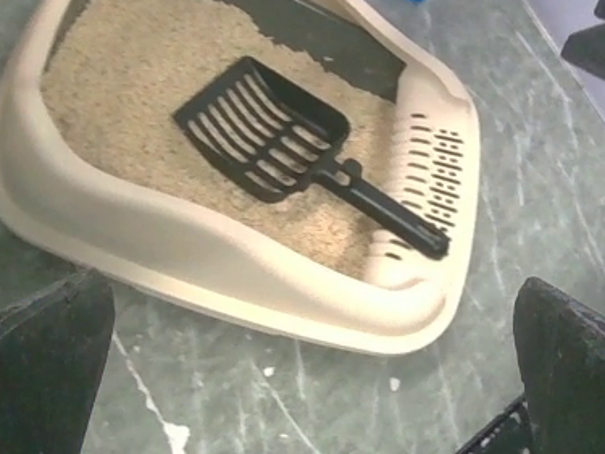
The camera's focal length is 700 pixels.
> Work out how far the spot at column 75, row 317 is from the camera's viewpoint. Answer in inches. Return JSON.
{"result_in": 5.1}
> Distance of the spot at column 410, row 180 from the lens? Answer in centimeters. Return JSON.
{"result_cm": 54.8}
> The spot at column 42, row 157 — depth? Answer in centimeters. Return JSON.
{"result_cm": 39.9}
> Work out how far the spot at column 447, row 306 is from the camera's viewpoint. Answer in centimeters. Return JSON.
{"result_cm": 51.5}
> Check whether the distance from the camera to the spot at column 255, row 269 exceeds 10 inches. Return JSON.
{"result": true}
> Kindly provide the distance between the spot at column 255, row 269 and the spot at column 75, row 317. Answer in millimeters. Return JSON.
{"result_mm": 309}
